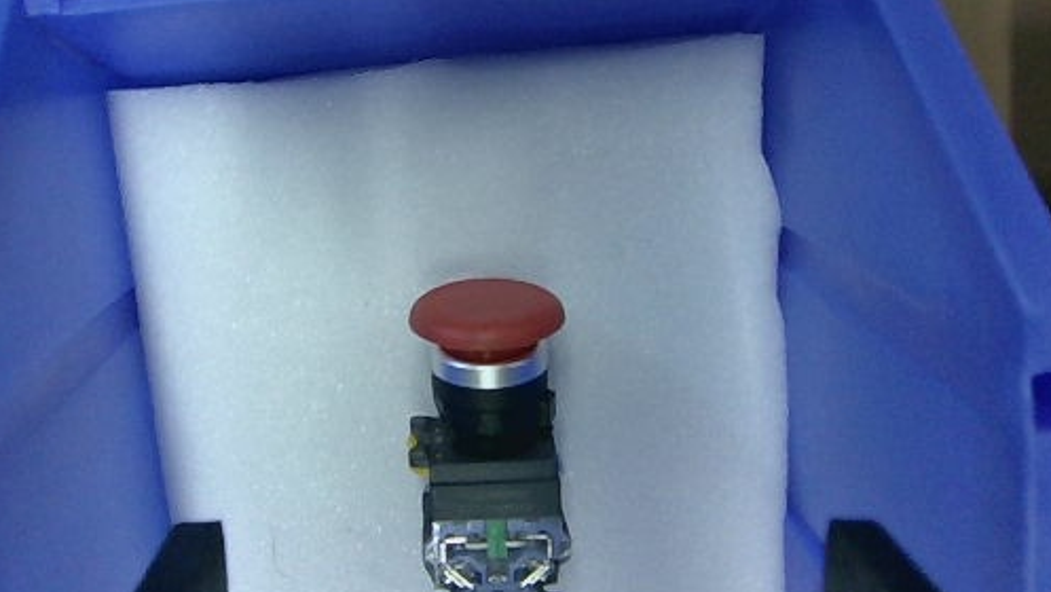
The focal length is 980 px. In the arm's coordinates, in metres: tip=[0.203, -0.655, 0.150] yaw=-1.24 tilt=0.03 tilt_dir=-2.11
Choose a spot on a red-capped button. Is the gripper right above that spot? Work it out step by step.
Red-capped button: at (483, 320)
Spot straight below the gripper: (506, 388)
Offset right in the picture: about -0.005 m
Offset up in the picture: about 0.016 m
Picture right, in the arm's axes = (cos(yaw), sin(yaw)) = (cos(-1.24), sin(-1.24)) = (0.325, -0.946)
Picture up, in the arm's axes = (-sin(yaw), cos(yaw)) = (0.946, 0.325)
Move = offset right * picture right + offset up * picture up = -0.005 * (0.325, -0.946) + 0.016 * (0.946, 0.325) = (0.014, 0.010) m
Goal = tip + move = (0.203, -0.655) + (0.014, 0.010) = (0.217, -0.645) m
Distance to move = sqrt(0.014^2 + 0.010^2) = 0.017 m
Lined up (within 0.02 m)? 0.017 < 0.02, so yes
